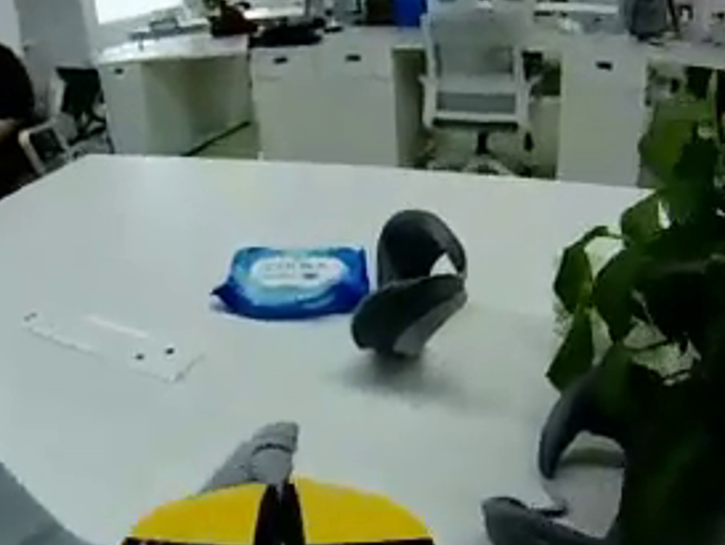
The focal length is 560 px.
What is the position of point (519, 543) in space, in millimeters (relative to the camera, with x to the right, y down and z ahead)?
(100, 162, 303)

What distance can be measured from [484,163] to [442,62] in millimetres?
583

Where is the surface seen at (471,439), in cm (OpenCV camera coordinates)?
(9.5, 14.0, 45.5)

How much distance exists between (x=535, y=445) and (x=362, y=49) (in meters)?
2.437

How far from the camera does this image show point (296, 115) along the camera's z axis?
2.818 m

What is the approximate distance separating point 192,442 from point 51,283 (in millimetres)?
404

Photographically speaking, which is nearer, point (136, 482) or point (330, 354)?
point (136, 482)

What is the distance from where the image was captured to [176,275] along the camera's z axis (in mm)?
715

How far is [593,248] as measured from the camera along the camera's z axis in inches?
18.54

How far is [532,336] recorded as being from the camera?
0.571 m

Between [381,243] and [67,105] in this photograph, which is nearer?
[381,243]

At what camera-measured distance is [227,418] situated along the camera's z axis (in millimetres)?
486

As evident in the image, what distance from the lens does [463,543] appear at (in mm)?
367

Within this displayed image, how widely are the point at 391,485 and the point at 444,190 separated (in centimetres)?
58.9

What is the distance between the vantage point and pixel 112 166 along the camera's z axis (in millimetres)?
1158

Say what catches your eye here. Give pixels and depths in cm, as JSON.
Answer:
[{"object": "thin white strip", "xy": [107, 333], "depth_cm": 60.0}, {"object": "dark headset", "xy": [412, 283], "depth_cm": 48.1}, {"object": "table", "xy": [181, 237], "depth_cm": 81.4}, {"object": "blue wipes pack", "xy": [288, 280], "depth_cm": 64.6}]

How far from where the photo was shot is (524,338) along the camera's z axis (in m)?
0.568
